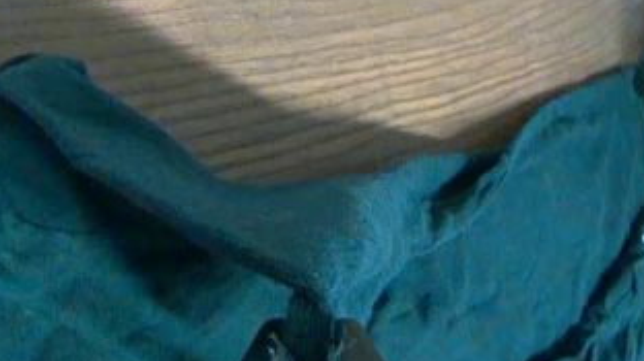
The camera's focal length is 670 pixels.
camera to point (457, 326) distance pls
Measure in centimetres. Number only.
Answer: 32.5
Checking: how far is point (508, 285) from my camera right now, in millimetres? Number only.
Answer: 359
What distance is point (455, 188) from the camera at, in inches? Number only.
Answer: 13.3
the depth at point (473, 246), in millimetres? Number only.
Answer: 343
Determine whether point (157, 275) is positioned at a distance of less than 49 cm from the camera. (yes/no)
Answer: yes
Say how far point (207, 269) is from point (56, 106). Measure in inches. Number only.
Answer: 2.9
